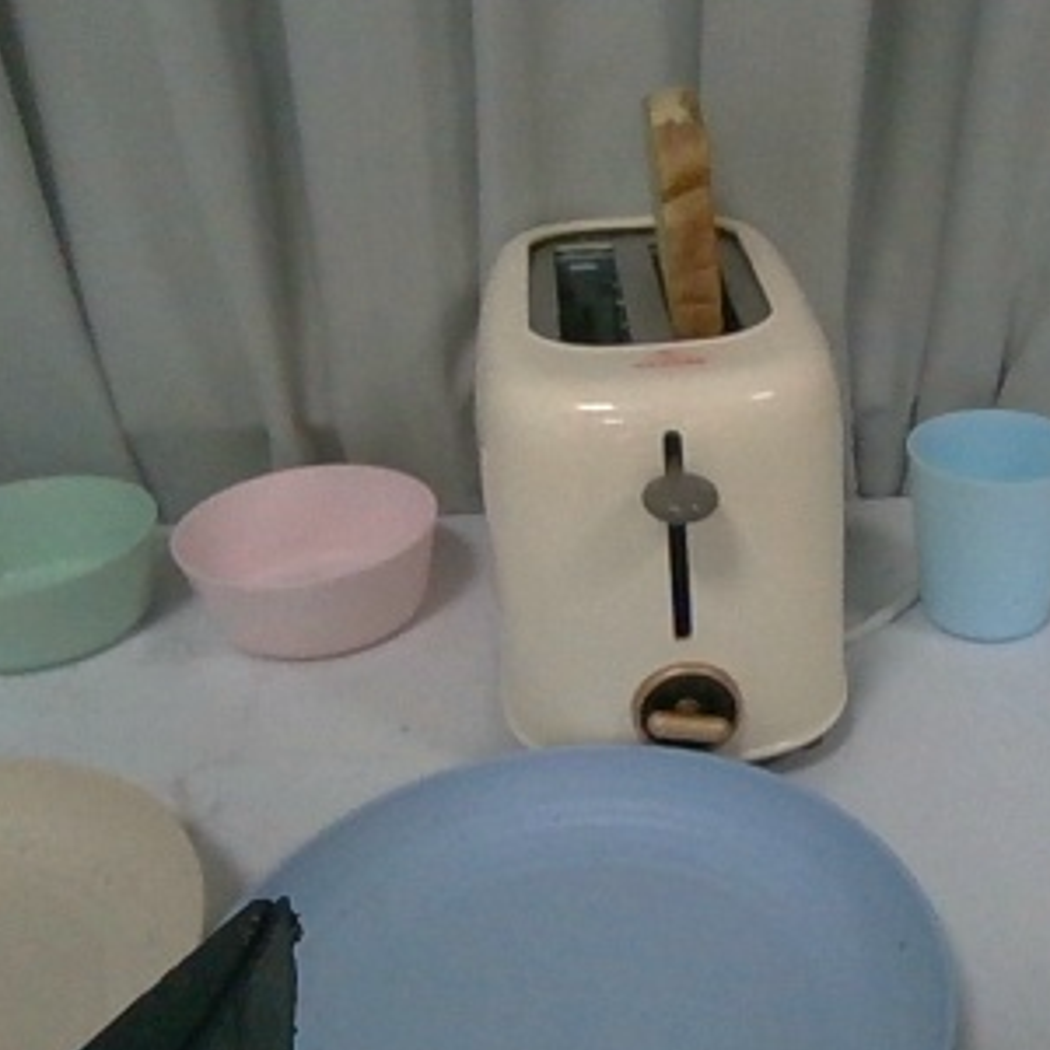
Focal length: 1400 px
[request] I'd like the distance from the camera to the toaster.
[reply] 46.1 cm
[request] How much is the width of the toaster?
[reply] 12.5 cm
